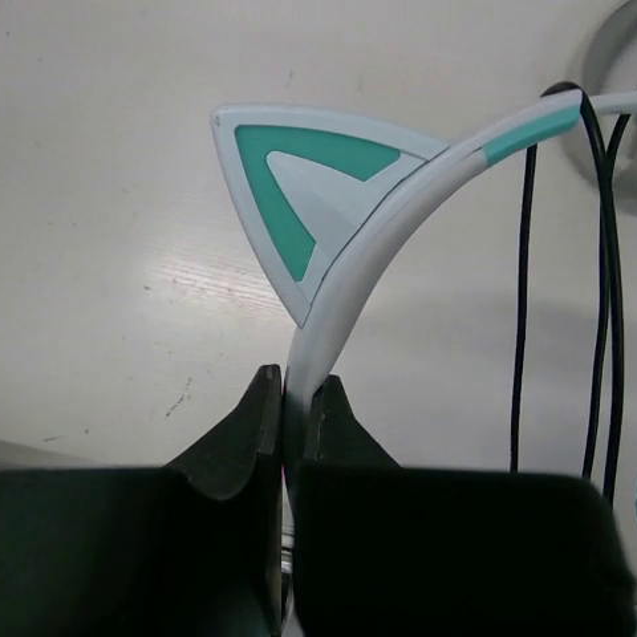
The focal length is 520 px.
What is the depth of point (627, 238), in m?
0.447
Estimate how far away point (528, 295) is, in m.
0.449
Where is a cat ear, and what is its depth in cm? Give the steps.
Position in the image: (307, 173)
Edges: (219, 110), (360, 225)
Size in the image = √((360 − 219)² + (225 − 110)²) = 182 px
Physical size ≈ 4.1 cm
Distance from the camera = focal length × physical size / size in the image = 520 × 4.1 / 182 = 11.7 cm
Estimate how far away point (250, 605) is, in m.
0.073
